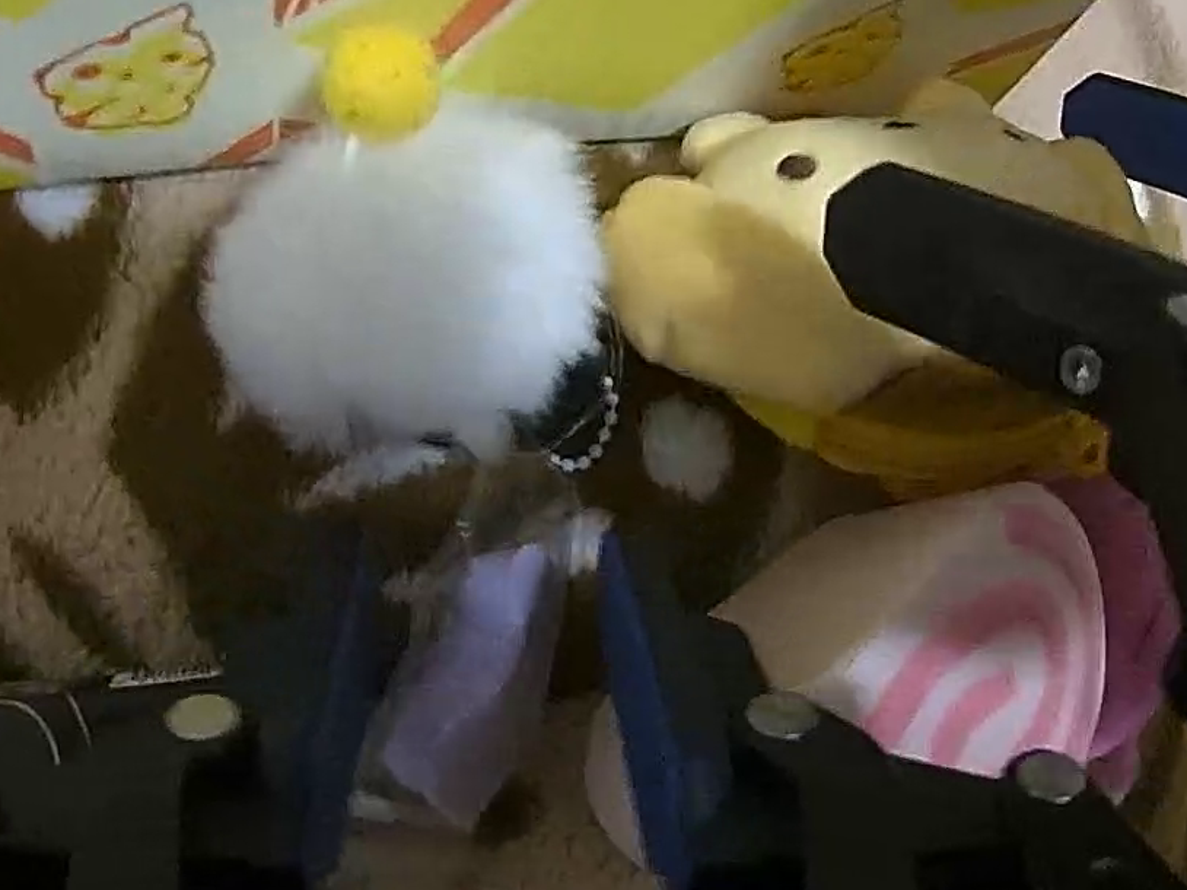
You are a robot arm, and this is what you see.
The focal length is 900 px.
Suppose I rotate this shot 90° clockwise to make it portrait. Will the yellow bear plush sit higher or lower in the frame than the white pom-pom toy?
lower
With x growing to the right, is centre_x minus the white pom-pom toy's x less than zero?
no
